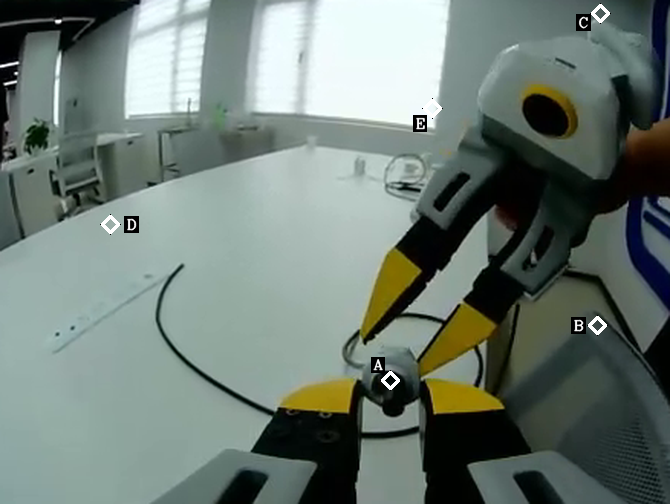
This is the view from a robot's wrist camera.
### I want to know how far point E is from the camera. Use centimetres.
211.8 cm

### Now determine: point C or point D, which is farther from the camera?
Point C

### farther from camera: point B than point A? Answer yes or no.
Yes

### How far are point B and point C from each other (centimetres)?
250.3 cm

